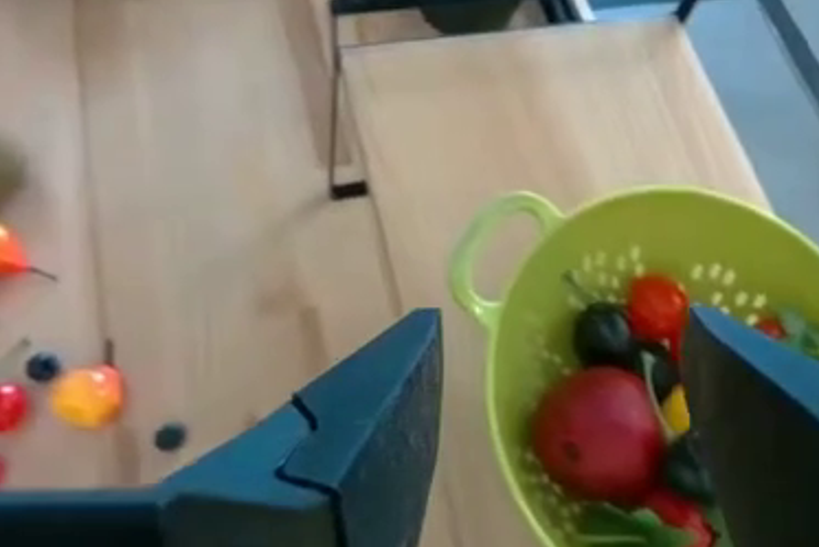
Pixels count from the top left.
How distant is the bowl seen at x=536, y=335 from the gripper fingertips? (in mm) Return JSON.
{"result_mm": 174}
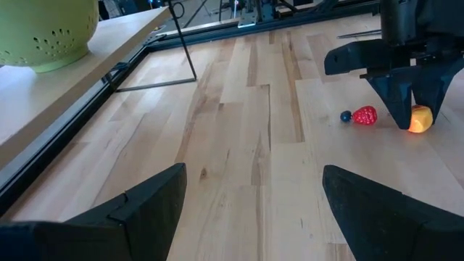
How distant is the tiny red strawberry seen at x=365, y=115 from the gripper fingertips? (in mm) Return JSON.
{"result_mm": 232}
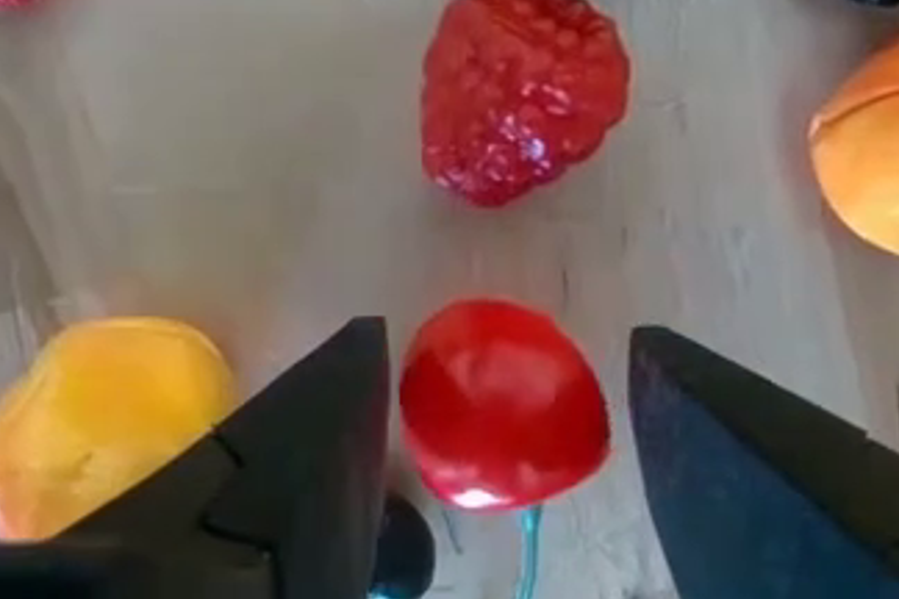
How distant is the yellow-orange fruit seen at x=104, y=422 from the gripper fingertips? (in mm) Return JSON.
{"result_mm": 47}
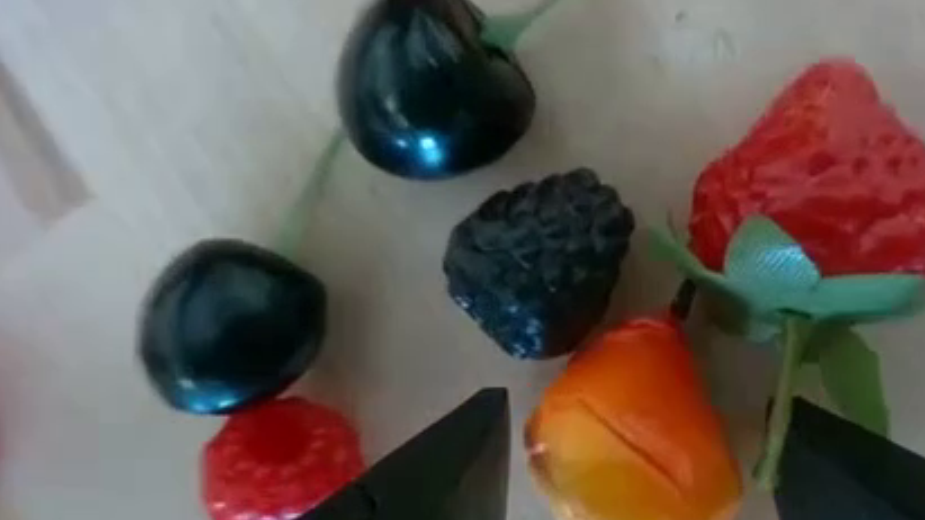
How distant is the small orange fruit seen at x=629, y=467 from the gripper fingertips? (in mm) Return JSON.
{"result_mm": 22}
